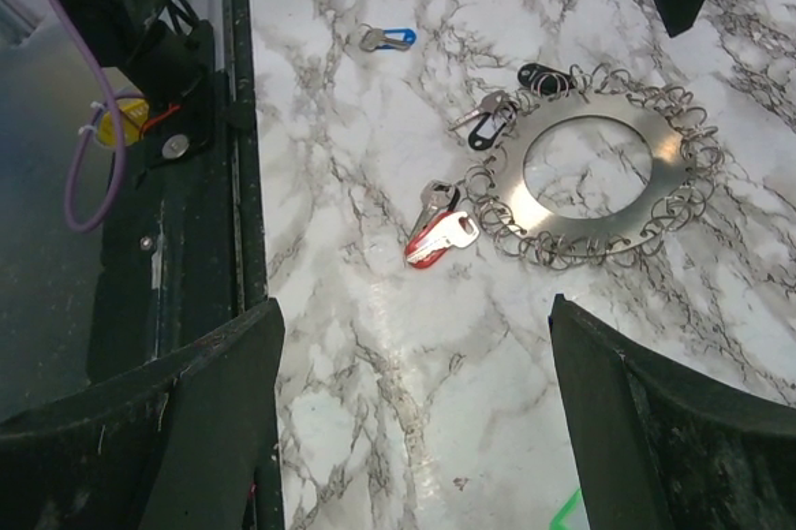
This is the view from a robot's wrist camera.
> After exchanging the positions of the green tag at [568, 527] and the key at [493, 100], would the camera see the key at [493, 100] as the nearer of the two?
yes
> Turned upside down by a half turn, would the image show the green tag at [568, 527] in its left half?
yes
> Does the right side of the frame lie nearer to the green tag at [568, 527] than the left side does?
yes
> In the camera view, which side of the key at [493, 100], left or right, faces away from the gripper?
right
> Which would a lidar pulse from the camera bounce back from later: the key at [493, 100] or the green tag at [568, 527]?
the key
